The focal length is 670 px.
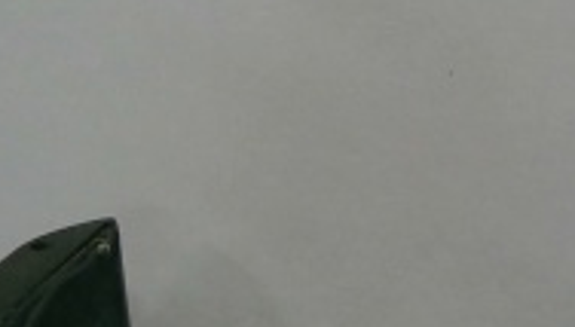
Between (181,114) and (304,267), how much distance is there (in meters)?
0.038

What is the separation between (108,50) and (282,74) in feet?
0.111

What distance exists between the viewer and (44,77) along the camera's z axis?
13.1 cm

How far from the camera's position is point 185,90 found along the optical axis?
127mm

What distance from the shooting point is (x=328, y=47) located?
12.9cm

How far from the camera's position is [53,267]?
75mm

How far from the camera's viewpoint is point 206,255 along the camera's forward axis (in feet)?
0.357

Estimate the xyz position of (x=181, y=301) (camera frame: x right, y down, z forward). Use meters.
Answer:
(-0.016, 0.022, 0.105)

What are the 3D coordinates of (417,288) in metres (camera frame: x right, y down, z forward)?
(0.021, 0.020, 0.103)

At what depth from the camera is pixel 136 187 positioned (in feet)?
0.383

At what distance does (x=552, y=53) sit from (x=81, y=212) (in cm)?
9.0

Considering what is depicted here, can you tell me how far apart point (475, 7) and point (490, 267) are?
0.184ft

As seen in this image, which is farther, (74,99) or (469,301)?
(74,99)

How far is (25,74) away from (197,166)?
4.0 centimetres

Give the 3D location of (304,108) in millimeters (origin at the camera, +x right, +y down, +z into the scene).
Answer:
(3, -10, 122)

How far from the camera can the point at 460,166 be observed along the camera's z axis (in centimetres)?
11.3

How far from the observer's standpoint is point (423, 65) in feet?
0.411

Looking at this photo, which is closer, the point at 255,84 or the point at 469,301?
the point at 469,301

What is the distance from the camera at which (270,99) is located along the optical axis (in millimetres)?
124

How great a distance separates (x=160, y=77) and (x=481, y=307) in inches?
2.82
